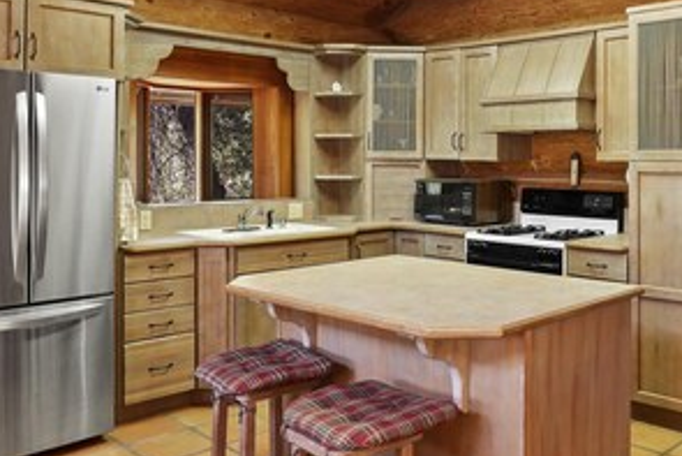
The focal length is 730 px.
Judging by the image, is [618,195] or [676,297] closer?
[676,297]

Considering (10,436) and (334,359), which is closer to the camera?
(334,359)

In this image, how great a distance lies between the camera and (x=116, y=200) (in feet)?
13.2

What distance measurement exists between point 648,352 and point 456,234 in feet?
5.06

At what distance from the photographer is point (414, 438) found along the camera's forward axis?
7.18ft

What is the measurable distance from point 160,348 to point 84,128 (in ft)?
4.20

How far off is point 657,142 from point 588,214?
0.92 meters

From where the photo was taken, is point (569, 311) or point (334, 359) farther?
point (334, 359)

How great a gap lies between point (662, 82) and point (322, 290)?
2155mm

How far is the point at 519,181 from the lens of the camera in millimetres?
5067

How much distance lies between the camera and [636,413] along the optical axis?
12.6 feet

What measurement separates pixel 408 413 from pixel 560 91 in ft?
8.88

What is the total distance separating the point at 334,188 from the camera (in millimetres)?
5712

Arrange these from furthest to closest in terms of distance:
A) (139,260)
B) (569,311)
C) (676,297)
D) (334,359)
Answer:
(139,260) → (676,297) → (334,359) → (569,311)

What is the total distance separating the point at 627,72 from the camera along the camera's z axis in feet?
12.9

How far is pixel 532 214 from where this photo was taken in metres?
4.80

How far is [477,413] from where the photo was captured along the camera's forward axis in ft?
7.67

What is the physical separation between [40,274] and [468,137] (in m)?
2.69

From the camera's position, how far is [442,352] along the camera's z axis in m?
2.37

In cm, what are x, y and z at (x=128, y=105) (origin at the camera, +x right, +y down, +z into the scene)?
(-125, -76, 481)

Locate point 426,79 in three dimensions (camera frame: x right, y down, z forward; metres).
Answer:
(0.64, -1.09, 5.30)

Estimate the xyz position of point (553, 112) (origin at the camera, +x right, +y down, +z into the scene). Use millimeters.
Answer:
(1314, -712, 4339)

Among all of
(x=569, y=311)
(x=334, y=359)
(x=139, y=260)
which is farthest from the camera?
(x=139, y=260)
